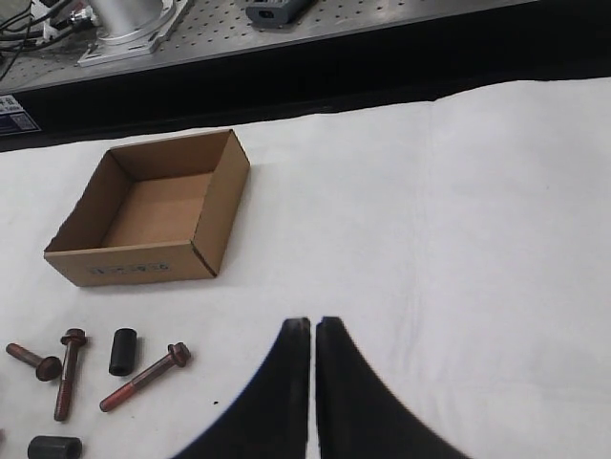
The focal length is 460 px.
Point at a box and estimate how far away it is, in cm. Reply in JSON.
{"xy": [151, 219], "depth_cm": 49.7}
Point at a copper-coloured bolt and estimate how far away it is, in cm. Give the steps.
Location: (74, 338)
Edge pixels: (67, 416), (74, 329)
Apparent span = sqrt((74 - 67)**2 + (416 - 329)**2) = 87 px
Physical span ~ 6.9 cm
Depth = focal length * physical span / apparent span = 460 * 6.9 / 87 = 36.5 cm
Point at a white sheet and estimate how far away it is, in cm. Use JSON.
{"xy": [444, 225], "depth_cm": 38.6}
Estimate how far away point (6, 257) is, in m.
0.527
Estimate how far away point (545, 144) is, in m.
0.411
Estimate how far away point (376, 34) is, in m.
0.532
